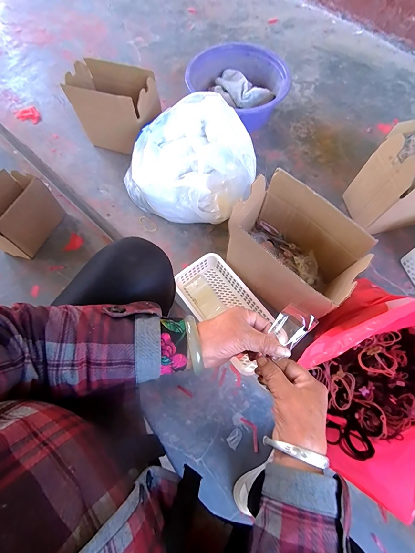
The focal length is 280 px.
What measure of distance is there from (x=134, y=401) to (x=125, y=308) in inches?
7.08

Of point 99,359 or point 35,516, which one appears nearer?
point 35,516

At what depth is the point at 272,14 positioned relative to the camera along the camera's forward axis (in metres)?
1.072

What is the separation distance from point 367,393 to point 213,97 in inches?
26.69

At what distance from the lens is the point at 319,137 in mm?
841

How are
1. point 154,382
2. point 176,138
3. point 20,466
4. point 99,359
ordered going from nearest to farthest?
point 20,466, point 99,359, point 176,138, point 154,382

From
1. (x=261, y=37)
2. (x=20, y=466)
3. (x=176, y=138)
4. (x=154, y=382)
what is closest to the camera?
(x=20, y=466)

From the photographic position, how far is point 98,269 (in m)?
0.393

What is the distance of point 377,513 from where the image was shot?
66.3cm

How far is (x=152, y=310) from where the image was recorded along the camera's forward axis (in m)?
0.345

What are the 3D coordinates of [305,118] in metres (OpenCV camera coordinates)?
(0.307, -0.496, 0.870)

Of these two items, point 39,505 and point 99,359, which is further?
point 99,359

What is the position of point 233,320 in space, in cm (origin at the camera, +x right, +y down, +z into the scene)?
(3.1, 5.4, 33.9)

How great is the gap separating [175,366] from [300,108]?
0.912 meters

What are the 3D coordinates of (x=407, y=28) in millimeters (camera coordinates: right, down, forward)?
(691, -859, 960)

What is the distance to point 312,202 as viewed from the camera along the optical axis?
0.510 meters

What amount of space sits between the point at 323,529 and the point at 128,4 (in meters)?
1.554

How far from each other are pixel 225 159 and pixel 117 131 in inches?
12.91

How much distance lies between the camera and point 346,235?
1.660ft

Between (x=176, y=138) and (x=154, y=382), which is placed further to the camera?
(x=154, y=382)

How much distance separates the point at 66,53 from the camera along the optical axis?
0.971 m

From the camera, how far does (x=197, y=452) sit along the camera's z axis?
2.319ft

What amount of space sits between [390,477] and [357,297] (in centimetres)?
31.6
